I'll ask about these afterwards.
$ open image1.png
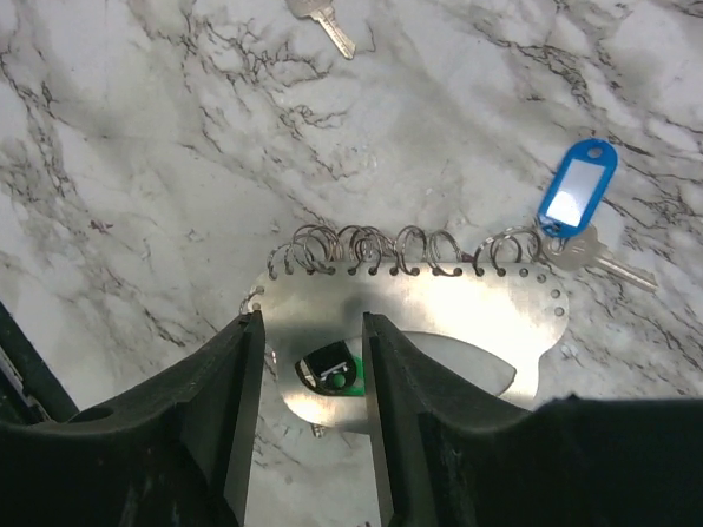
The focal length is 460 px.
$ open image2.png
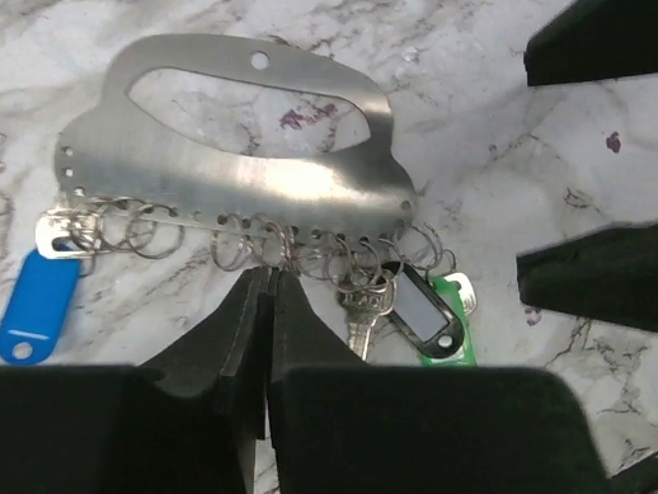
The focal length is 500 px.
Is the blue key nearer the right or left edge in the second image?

Left

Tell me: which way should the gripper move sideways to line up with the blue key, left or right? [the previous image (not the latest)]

Right

